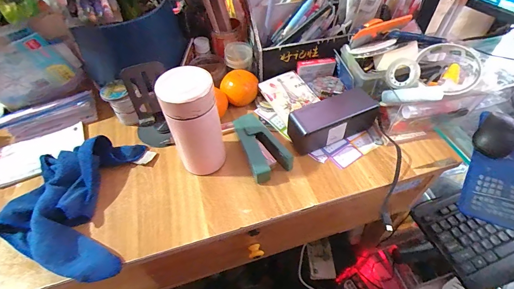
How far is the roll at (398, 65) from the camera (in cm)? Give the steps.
Edges: (385, 73), (420, 73)
Actual span ≈ 5.2 cm
Apparent span = 420 − 385 = 35 px
Focal length ≈ 280 px
Distance from the camera = focal length × actual span ÷ apparent span = 280 × 5.2 ÷ 35 = 41.6 cm
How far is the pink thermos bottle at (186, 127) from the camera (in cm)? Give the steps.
Edges: (176, 67), (216, 171)
Actual span ≈ 14.7 cm
Apparent span = √((216 − 176)² + (171 − 67)²) = 111 px
Distance from the camera = focal length × actual span ÷ apparent span = 280 × 14.7 ÷ 111 = 37.1 cm
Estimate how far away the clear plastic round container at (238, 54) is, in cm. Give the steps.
Edges: (224, 55), (253, 55)
Actual span ≈ 5.3 cm
Apparent span = 253 − 224 = 29 px
Distance from the camera = focal length × actual span ÷ apparent span = 280 × 5.3 ÷ 29 = 51.2 cm
